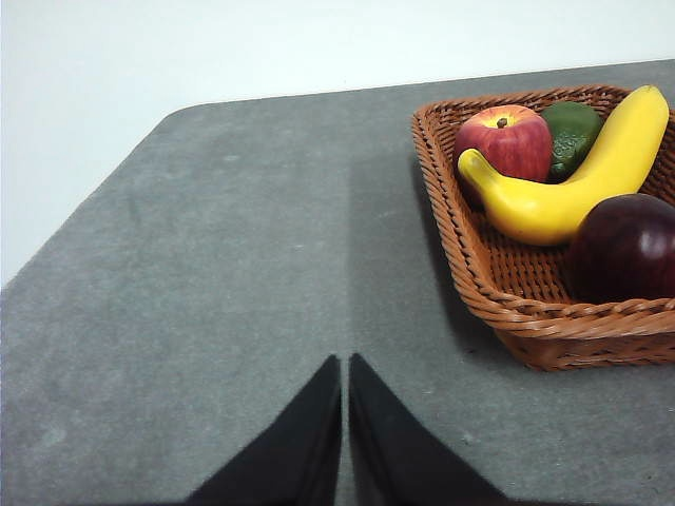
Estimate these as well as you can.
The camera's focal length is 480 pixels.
**Question:** Is point x=191, y=288 out past 0.6 metres from the camera? Write 1 for yes and 0 for no.
**Answer:** 0

**Question:** Point x=490, y=336 — depth?
**Answer:** 0.277 metres

**Question:** Find the real distance, not the image one, between point x=265, y=44 and point x=571, y=485.
**Answer:** 0.634 metres

**Question:** Point x=571, y=485 vs point x=23, y=217: is the first one nearer the camera? Write 1 for yes and 0 for no.
**Answer:** 1

**Question:** How far is point x=514, y=311 from me, looking through this camera?
**Answer:** 0.208 metres

**Question:** what depth is point x=537, y=34 at
**Answer:** 0.661 metres

**Question:** how far between point x=490, y=336 and point x=514, y=311
**Answer:** 0.073 metres

**Question:** depth from camera for point x=265, y=44
**Answer:** 0.662 metres

